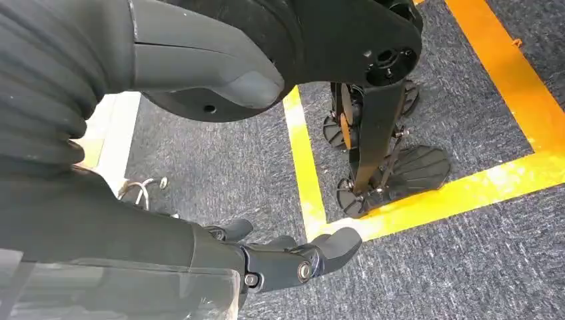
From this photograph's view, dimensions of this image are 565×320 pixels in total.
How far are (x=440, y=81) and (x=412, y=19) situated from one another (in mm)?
489

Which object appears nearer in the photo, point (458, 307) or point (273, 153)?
point (458, 307)

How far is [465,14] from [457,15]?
0.057ft

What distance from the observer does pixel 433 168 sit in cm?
60.7

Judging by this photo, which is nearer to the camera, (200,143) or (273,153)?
(273,153)

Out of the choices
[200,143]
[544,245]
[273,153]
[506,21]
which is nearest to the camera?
[544,245]

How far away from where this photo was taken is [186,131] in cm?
128.8

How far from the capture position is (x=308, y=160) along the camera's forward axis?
834mm

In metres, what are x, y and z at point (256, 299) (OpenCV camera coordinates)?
(-0.071, 0.370, 0.771)

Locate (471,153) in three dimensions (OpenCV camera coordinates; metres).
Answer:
(0.385, -0.017, 0.583)

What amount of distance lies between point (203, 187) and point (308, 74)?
87.6 cm

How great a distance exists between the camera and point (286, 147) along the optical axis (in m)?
0.899

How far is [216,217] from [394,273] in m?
0.593

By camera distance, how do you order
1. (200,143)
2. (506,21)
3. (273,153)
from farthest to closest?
(200,143), (273,153), (506,21)

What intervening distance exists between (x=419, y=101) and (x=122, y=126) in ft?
4.862

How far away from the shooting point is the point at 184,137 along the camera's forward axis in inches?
50.45

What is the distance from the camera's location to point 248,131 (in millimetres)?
1035

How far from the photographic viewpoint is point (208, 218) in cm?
99.4

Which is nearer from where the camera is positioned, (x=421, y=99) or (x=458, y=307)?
(x=458, y=307)

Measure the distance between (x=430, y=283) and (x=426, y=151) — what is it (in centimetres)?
27.0

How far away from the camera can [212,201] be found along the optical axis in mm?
1011

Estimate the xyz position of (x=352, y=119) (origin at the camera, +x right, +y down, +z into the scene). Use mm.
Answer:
(93, -56, 386)

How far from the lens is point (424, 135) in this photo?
2.144 ft
